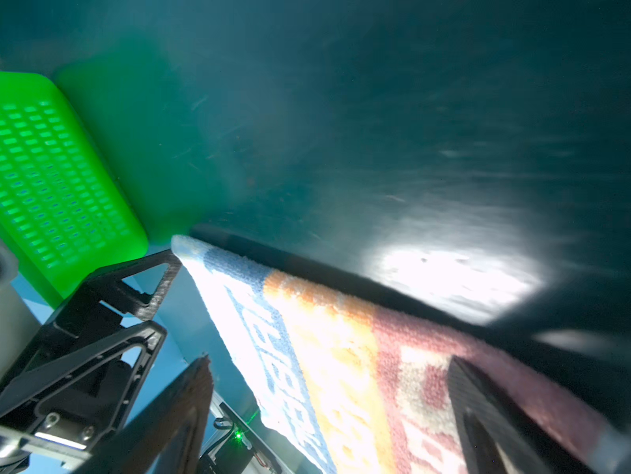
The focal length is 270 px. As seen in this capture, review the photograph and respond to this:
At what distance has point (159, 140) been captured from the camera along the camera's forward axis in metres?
0.166

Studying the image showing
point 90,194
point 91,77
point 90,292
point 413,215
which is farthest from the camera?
point 90,194

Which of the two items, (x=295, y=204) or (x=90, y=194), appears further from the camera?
(x=90, y=194)

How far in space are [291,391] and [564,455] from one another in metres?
0.165

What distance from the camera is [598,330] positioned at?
0.062 meters

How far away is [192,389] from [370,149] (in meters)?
0.087

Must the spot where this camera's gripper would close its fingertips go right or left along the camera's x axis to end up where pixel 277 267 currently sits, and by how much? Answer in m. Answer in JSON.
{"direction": "left", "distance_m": 0.022}

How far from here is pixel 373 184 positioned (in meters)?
0.082

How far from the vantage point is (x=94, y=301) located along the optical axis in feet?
0.778

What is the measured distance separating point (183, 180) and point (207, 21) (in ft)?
0.325

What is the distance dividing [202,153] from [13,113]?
0.219 metres

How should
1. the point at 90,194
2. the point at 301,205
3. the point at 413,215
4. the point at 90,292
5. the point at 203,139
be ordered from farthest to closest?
the point at 90,194
the point at 90,292
the point at 203,139
the point at 301,205
the point at 413,215

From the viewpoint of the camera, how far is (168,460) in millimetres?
83

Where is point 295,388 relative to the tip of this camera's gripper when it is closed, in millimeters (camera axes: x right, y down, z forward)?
(-15, 51, 90)

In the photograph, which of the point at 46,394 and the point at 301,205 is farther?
the point at 46,394

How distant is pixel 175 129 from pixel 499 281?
16.2 cm

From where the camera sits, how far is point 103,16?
0.138 metres

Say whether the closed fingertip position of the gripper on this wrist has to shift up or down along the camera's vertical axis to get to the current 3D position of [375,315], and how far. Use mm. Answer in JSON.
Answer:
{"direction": "up", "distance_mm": 18}

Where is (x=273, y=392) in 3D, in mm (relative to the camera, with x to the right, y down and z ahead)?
(-33, 119, 225)

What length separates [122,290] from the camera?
0.805 ft

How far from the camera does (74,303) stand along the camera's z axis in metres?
0.222

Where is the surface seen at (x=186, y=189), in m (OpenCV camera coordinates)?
(-0.084, -0.029, 0.176)

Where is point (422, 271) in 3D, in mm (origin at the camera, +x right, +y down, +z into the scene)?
(35, 10, 86)

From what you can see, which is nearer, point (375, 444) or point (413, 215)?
point (413, 215)

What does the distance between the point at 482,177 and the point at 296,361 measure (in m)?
0.141

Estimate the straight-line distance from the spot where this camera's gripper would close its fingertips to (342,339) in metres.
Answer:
0.024

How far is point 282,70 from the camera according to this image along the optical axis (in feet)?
0.272
